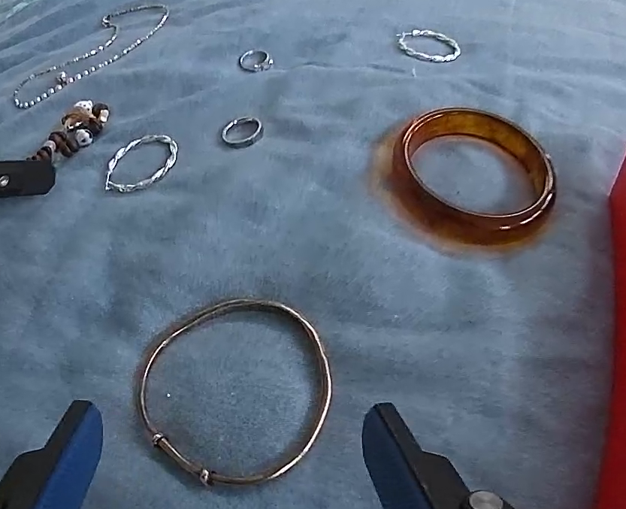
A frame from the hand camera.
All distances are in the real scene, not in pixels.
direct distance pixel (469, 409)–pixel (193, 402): 92 mm
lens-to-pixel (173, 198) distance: 206 mm
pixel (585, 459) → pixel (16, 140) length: 347 mm
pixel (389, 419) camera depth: 100 mm
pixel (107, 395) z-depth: 152 mm
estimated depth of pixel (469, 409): 137 mm
